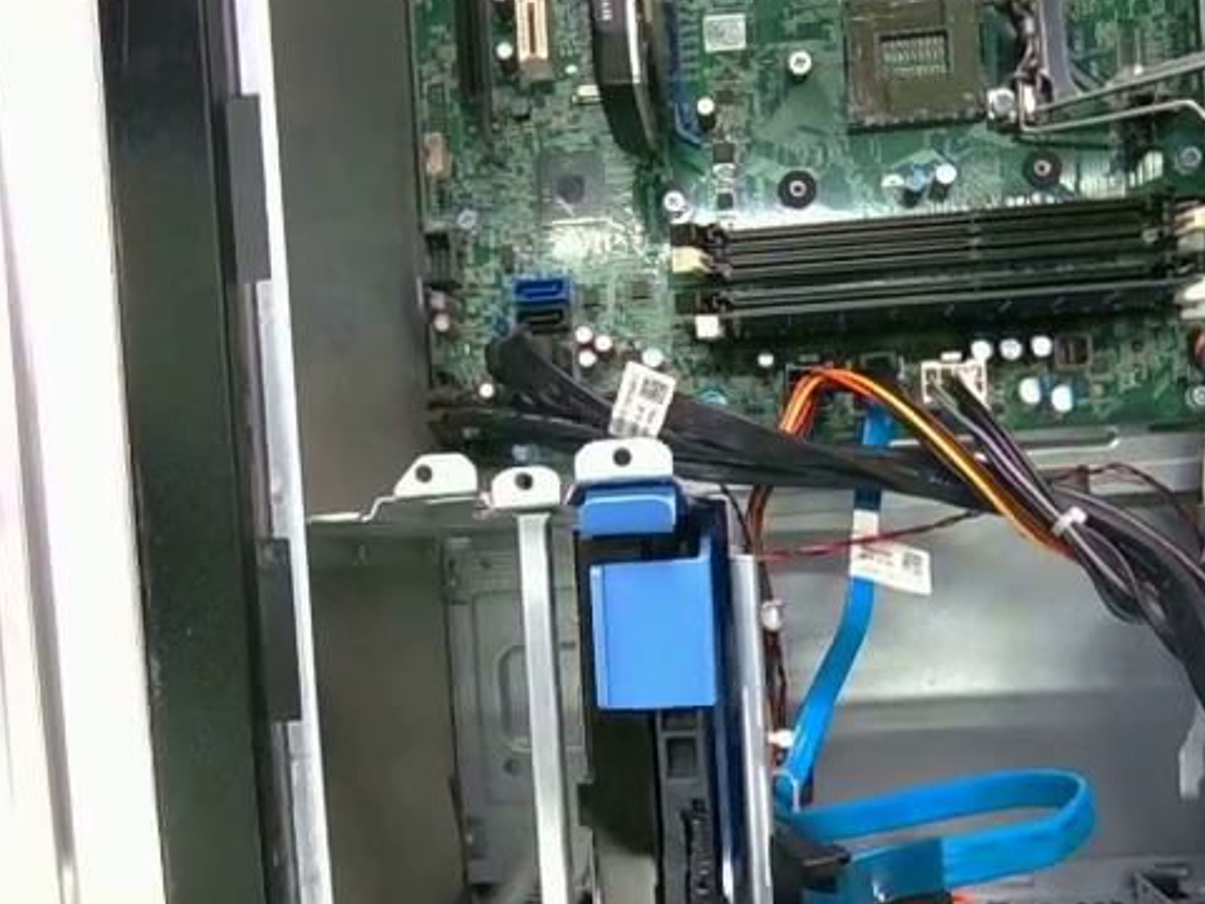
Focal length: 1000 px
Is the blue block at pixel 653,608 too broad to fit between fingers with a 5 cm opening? no
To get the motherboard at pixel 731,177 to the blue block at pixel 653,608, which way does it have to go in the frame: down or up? down
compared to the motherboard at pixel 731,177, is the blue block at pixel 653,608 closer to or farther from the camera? closer
